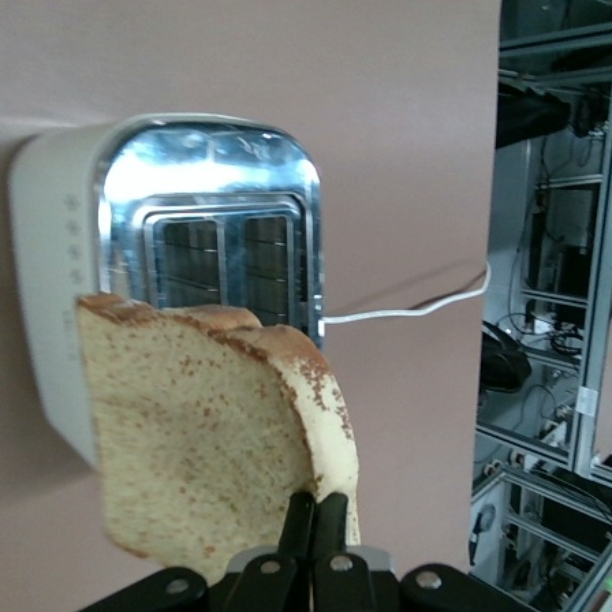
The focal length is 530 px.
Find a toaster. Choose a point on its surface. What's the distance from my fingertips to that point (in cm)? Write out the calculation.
Where the fingertips would meet: pixel (318, 521), depth: about 16.4 cm
Toaster: pixel (168, 211), depth: about 28.1 cm
Forward = object depth - fingertip depth = 28.1 - 16.4 = 11.7 cm
Right of the fingertips: about -8.7 cm
Down from the fingertips: about -12.3 cm
Straight-line distance = sqrt(forward^2 + right^2 + down^2) = sqrt(11.7^2 + (-8.7)^2 + (-12.3)^2) = 19.1 cm
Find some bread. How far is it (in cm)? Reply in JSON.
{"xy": [220, 411], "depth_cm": 16.9}
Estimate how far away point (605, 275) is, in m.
1.364
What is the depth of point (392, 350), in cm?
74.0
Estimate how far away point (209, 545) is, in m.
0.180
